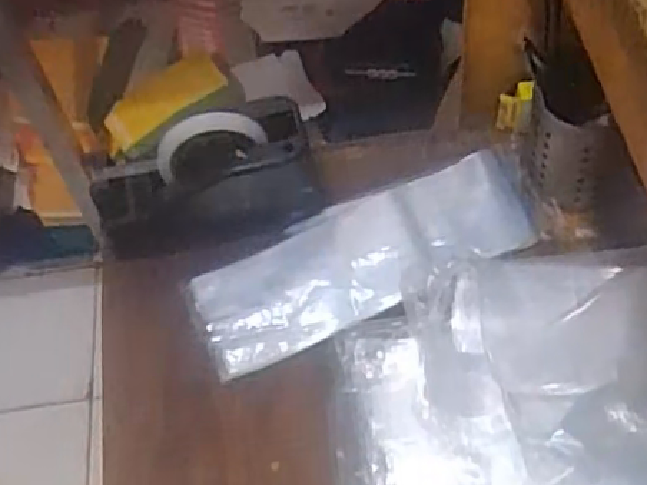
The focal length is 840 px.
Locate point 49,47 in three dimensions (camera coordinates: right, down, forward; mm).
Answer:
(-453, -322, 1419)

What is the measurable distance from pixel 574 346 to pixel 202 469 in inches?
12.05

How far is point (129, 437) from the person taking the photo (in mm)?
684

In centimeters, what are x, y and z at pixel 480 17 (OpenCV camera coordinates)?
(13.5, -19.3, 71.8)

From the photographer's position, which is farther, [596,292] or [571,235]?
[571,235]

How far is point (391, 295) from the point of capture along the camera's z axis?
28.10 inches

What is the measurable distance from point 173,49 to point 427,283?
37.38 inches

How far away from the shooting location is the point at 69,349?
1663 millimetres

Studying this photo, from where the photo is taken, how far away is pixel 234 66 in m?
1.55

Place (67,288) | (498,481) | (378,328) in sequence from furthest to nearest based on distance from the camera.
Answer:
(67,288) → (378,328) → (498,481)

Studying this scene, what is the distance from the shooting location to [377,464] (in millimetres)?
639

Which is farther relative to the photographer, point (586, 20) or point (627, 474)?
point (627, 474)

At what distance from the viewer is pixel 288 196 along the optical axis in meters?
0.76

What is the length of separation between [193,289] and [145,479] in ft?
0.53

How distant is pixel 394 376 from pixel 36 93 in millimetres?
981

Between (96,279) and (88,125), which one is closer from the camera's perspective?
(88,125)

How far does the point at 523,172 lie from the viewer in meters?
0.76

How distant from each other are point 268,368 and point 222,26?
1.02 m

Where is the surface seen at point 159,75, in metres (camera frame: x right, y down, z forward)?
(-0.273, -0.279, 1.420)

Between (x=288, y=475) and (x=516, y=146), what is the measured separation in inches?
14.04

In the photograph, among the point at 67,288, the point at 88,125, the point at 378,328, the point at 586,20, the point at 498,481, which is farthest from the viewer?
the point at 67,288

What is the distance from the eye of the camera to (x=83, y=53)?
1.44 meters

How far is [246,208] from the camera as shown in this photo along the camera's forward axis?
0.76 metres
